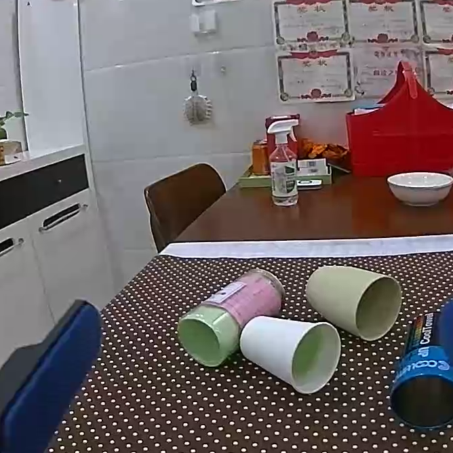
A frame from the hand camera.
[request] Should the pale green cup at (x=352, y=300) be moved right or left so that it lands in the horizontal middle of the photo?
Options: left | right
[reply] left
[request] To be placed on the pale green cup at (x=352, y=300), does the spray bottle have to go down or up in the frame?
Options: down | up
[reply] down
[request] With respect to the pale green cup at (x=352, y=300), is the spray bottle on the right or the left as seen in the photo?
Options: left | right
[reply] left
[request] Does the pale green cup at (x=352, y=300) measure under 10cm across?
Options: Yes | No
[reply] Yes
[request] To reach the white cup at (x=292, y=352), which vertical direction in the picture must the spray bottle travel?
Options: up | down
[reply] down
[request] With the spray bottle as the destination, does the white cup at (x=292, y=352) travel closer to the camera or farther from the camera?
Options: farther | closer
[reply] farther
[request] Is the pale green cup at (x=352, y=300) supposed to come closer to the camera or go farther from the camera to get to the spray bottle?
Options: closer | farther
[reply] farther
